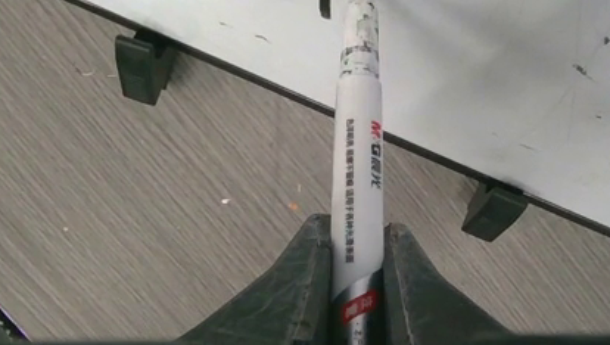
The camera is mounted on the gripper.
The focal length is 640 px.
which one closer to camera, point (18, 177) or point (361, 282)? Format: JSON
=> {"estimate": "point (361, 282)"}
Camera distance of point (2, 186) (centimetres)? Format: JSON
=> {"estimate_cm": 30.3}
Need depth of point (491, 185) from the camera. Report lengths in centimetres. Format: JSON
=> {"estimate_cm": 22.5}
how far is point (9, 39) from point (2, 186) in real life
Report lengths in centimetres. Format: JSON
=> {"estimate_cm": 6.7}
does point (9, 39) sit further than 70 centimeters away from the lens
Format: JSON
=> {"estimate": false}
For this image, determine the depth of point (120, 53). Report lengths in centimetres. Format: JSON
=> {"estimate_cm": 23.0}
